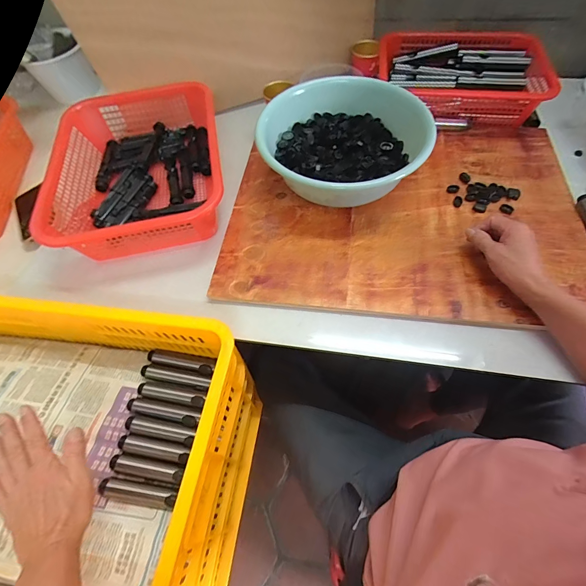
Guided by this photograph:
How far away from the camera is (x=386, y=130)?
0.631 metres

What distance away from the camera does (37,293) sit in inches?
22.58

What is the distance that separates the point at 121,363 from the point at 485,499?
0.558 m

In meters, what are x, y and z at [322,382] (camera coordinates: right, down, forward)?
(0.093, 0.277, 1.007)

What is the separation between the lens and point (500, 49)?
683mm

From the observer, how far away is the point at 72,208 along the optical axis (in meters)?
0.589

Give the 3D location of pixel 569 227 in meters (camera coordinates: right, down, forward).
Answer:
(0.465, -0.110, 0.526)

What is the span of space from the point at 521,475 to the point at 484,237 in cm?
32.6

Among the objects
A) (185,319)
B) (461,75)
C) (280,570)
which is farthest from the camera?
(280,570)

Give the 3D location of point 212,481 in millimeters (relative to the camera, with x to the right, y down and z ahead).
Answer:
(-111, 262, 458)

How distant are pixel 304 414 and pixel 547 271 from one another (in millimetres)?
466

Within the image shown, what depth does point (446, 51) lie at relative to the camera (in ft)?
2.325

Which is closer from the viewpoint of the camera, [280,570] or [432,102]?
[432,102]

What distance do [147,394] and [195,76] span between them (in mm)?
695

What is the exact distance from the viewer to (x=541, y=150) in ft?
2.033

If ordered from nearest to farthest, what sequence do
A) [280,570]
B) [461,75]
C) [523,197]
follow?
1. [523,197]
2. [461,75]
3. [280,570]

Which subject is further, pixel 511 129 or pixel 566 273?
pixel 511 129

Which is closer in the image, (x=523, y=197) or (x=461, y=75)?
(x=523, y=197)

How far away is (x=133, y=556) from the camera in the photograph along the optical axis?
0.440m

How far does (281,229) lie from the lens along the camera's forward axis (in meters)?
0.569

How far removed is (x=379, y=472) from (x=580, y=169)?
2.190 ft

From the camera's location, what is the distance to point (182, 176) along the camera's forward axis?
2.085ft

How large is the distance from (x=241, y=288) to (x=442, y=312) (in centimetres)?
31.0
